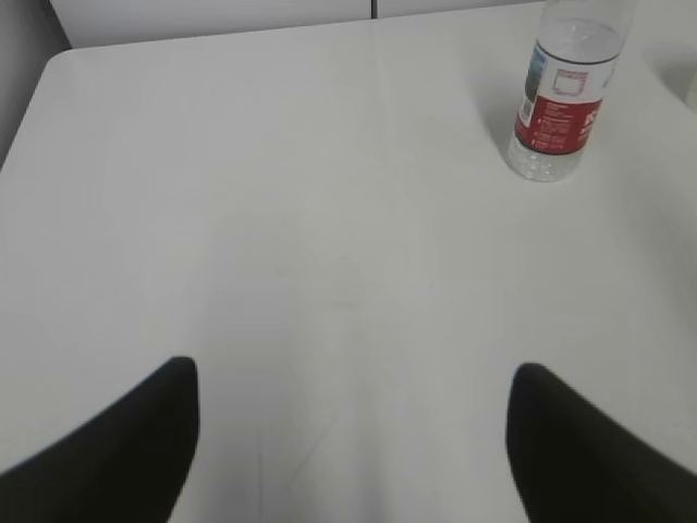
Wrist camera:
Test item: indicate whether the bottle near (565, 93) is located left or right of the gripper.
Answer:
right
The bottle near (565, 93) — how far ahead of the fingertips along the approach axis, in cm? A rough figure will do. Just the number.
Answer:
32
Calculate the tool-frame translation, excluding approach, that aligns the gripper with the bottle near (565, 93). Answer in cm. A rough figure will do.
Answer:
16 to the right; 3 up
